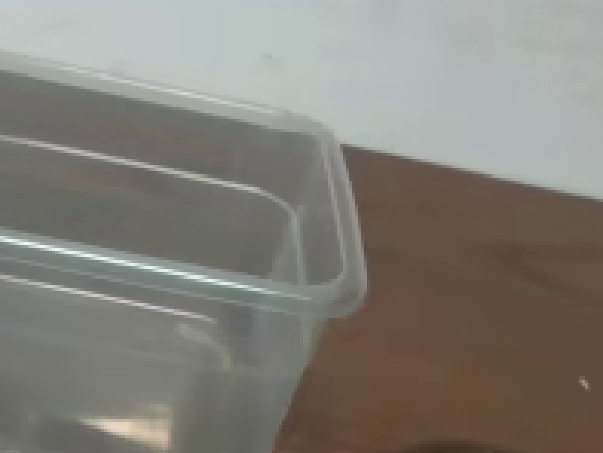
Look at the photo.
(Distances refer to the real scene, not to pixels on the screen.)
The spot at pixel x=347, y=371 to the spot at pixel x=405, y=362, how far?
3.0 cm or so.
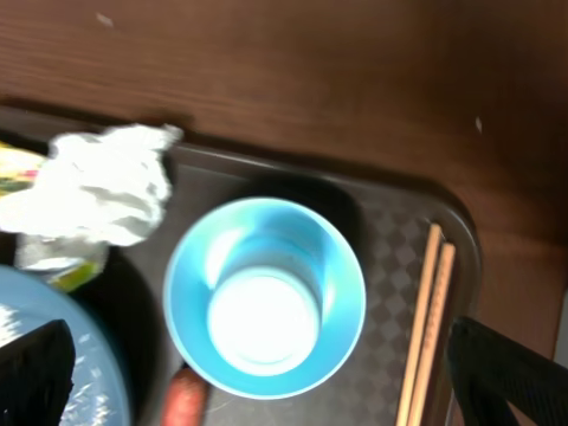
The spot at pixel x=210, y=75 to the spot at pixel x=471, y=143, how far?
19.6 cm or so.
